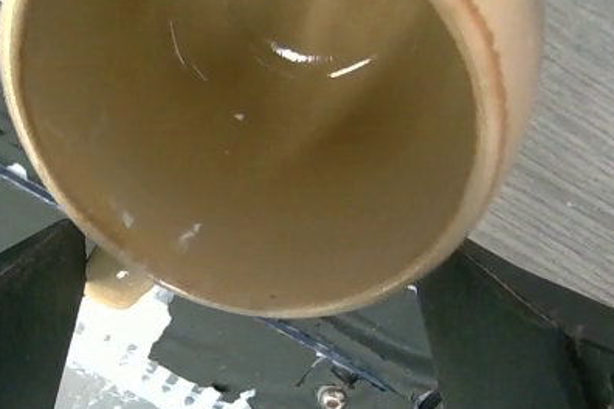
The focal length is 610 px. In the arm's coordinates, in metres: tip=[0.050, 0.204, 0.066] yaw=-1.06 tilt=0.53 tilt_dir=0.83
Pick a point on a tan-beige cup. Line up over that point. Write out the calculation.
Tan-beige cup: pixel (270, 19)
Where the gripper would land: (247, 234)
Offset right in the image ≈ 0.002 m
Offset up in the image ≈ 0.049 m
Image right, in the arm's axes = (cos(yaw), sin(yaw)) = (cos(-1.06), sin(-1.06)) = (0.489, -0.872)
Image up, in the arm's axes = (-sin(yaw), cos(yaw)) = (0.872, 0.489)
Move = offset right × image right + offset up × image up = 0.002 × (0.489, -0.872) + 0.049 × (0.872, 0.489) = (0.044, 0.022) m
Target = tip + move = (0.050, 0.204) + (0.044, 0.022) = (0.094, 0.226) m
Length of the move = √(0.044² + 0.022²) = 0.049 m
Lined up to begin with (within 0.02 m)? 0.049 ≥ 0.02, so no
